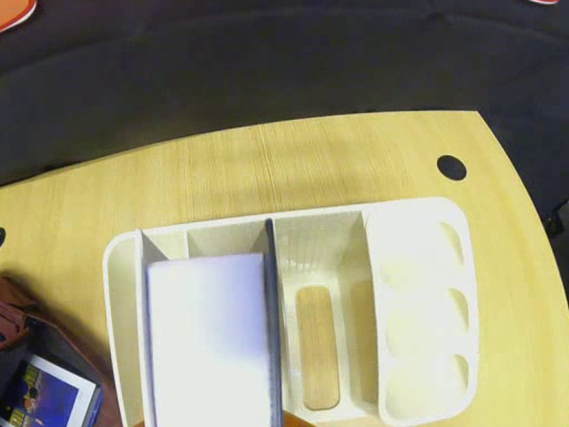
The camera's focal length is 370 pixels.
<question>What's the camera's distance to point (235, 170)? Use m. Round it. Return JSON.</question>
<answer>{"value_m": 0.55}</answer>
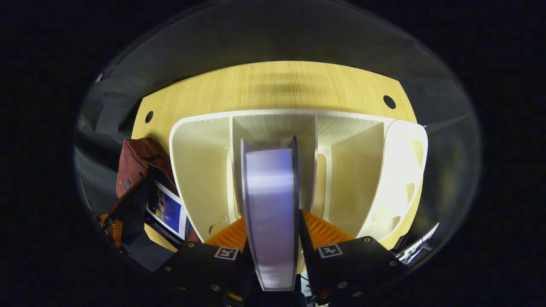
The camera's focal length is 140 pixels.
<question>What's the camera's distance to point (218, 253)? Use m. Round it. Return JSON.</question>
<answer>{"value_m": 0.06}</answer>
